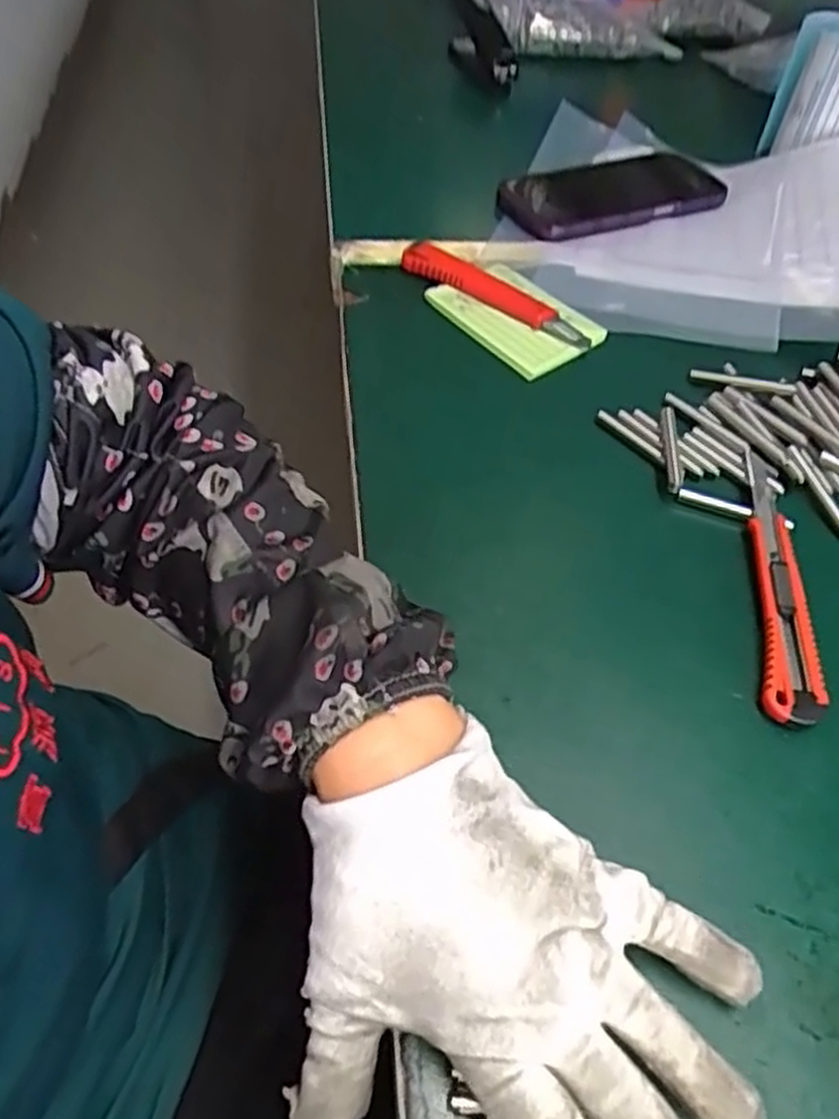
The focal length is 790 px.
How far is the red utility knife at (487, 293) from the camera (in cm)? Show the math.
Edges: (401, 255), (590, 340)
Physical span parallel to the image plane ≈ 13.0 cm
Span in pixels = √((590 - 401)² + (340 - 255)²) = 207 px
Distance from the camera = focal length × physical span / span in pixels = 790 × 13.0 / 207 = 49.6 cm
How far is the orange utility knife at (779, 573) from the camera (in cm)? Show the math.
Edges: (758, 456), (777, 724)
Physical span parallel to the image plane ≈ 12.7 cm
Span in pixels = √((777 - 758)² + (724 - 456)²) = 269 px
Distance from the camera = focal length × physical span / span in pixels = 790 × 12.7 / 269 = 37.3 cm
